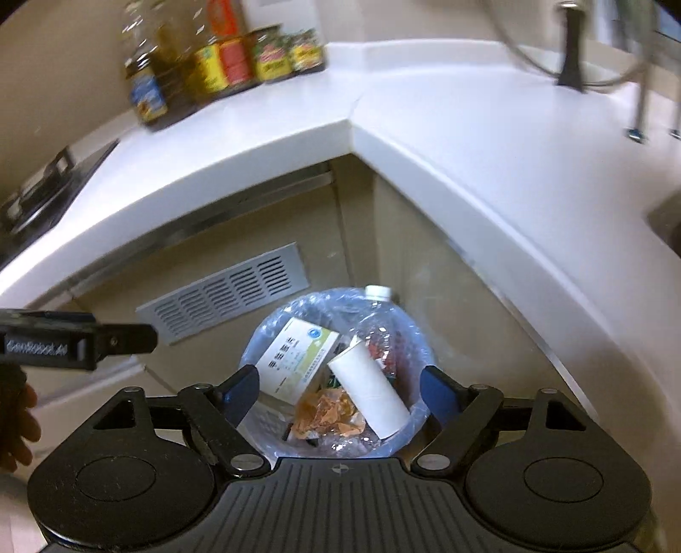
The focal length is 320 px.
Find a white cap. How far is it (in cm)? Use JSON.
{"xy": [378, 292], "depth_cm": 39.6}
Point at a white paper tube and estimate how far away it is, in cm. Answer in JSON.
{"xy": [368, 391], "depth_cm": 34.9}
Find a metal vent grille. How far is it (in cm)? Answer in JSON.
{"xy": [226, 294], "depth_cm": 38.6}
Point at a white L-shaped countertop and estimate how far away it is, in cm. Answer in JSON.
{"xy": [468, 141], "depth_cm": 21.6}
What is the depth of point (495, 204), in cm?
15.7
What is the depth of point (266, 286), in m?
0.401
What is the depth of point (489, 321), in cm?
22.3
